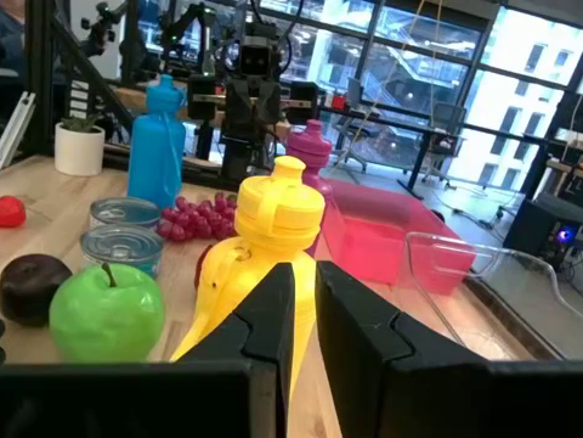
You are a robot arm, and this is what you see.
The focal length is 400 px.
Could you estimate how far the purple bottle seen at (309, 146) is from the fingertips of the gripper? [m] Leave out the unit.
0.301
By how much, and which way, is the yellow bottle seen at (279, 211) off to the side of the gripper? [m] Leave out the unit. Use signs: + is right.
-0.008
